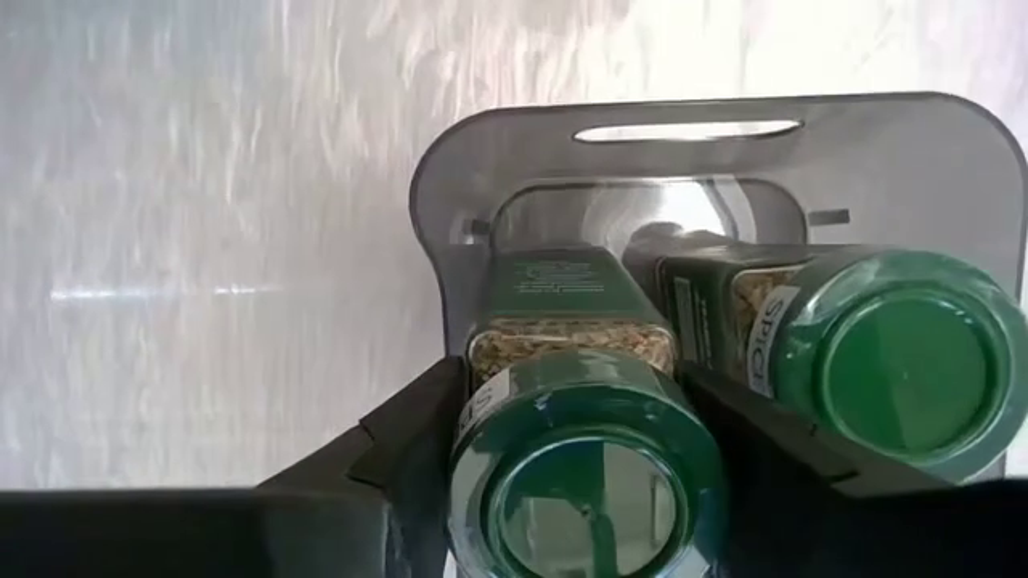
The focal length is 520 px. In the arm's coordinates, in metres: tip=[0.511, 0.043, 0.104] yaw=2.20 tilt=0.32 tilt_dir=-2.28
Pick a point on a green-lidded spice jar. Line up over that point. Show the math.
Green-lidded spice jar: pixel (582, 466)
Spot straight below the gripper: (566, 379)
Gap right in the picture: about 0.001 m
Gap up in the picture: about -0.005 m
Picture right, in the arm's axes = (cos(yaw), sin(yaw)) = (cos(2.20), sin(2.20)) = (-0.589, 0.808)
Picture up, in the arm's axes = (-sin(yaw), cos(yaw)) = (-0.808, -0.589)
Move = gap right * picture right + gap up * picture up = 0.001 * (-0.589, 0.808) + (-0.005) * (-0.808, -0.589) = (0.003, 0.004) m
Goal = tip + move = (0.511, 0.043) + (0.003, 0.004) = (0.514, 0.047) m
Length of the move = sqrt(0.003^2 + 0.004^2) = 0.005 m
Lined up before moving (within 0.02 m)? 0.005 < 0.02, so yes
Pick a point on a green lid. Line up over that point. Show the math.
Green lid: pixel (553, 368)
Spot straight below the gripper: (566, 379)
Gap right in the picture: about -0.003 m
Gap up in the picture: about 0.008 m
Picture right, in the arm's axes = (cos(yaw), sin(yaw)) = (cos(2.20), sin(2.20)) = (-0.589, 0.808)
Picture up, in the arm's axes = (-sin(yaw), cos(yaw)) = (-0.808, -0.589)
Move = gap right * picture right + gap up * picture up = -0.003 * (-0.589, 0.808) + 0.008 * (-0.808, -0.589) = (-0.005, -0.007) m
Goal = tip + move = (0.511, 0.043) + (-0.005, -0.007) = (0.506, 0.036) m
Length of the move = sqrt((-0.005)^2 + (-0.007)^2) = 0.009 m
Lined up before moving (within 0.02 m)? 0.009 < 0.02, so yes
